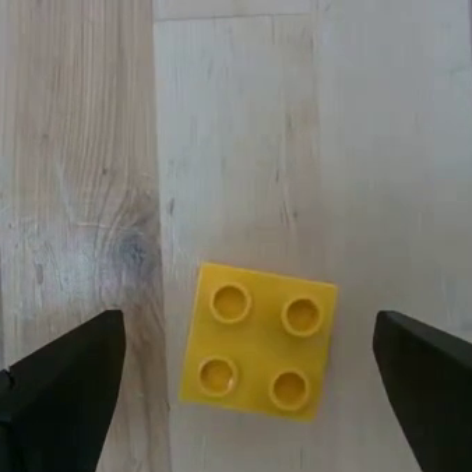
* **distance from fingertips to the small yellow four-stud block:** 8mm
